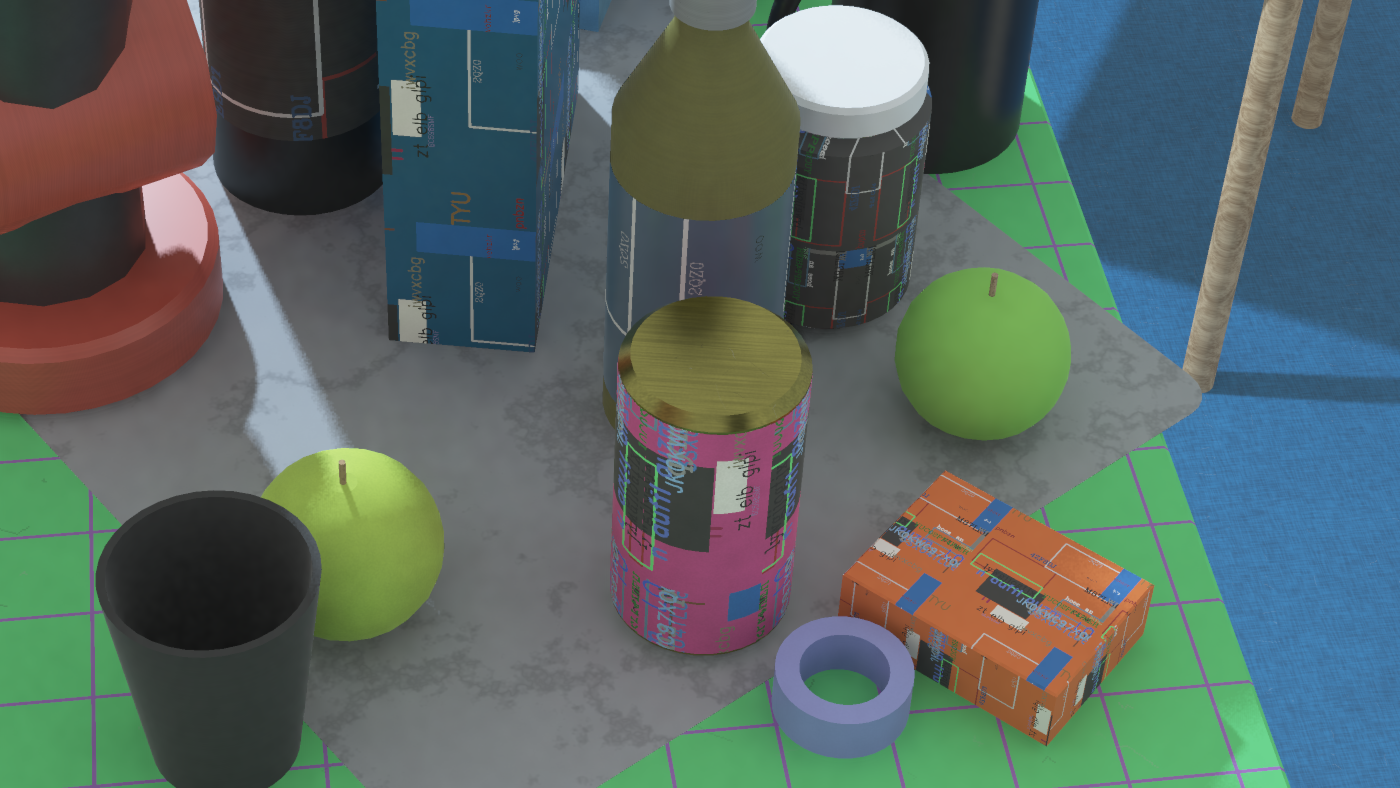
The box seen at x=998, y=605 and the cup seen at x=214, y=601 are 0.275 m apart.
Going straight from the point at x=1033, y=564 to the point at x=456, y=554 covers 0.212 m.
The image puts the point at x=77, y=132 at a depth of 1.079 m.
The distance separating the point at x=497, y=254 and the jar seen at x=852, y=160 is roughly 0.140 m.
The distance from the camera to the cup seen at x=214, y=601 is 1.032 m.
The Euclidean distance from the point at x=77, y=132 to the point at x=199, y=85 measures 0.048 m.
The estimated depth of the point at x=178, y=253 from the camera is 1.166 m.
